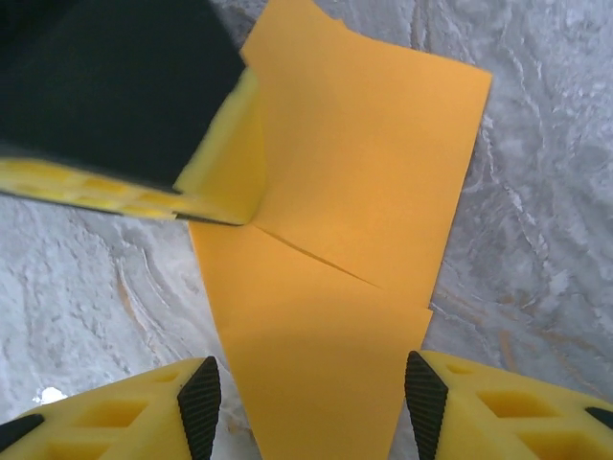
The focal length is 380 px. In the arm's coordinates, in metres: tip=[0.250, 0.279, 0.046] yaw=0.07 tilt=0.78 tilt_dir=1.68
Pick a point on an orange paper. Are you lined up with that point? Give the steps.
Orange paper: at (354, 192)
Where the gripper would land if lowered straight down: (315, 369)
Offset right in the image ≈ 0.015 m
Offset up in the image ≈ 0.062 m
Image right, in the arm's axes = (cos(yaw), sin(yaw)) = (cos(0.07), sin(0.07)) = (0.998, 0.070)
Image up, in the arm's axes = (-sin(yaw), cos(yaw)) = (-0.070, 0.998)
Move = offset right × image right + offset up × image up = 0.015 × (0.998, 0.070) + 0.062 × (-0.070, 0.998) = (0.011, 0.063) m
Target = tip + move = (0.250, 0.279) + (0.011, 0.063) = (0.261, 0.342) m
Length of the move = √(0.011² + 0.063²) = 0.064 m
Lined up (within 0.02 m)? 0.064 ≥ 0.02, so no
